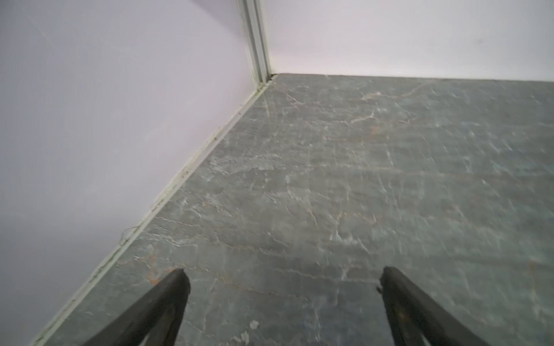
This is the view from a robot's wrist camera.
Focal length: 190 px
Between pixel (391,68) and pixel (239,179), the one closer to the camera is pixel (239,179).
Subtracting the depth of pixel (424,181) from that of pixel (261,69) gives 253 mm.
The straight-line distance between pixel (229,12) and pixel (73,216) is 379 mm.
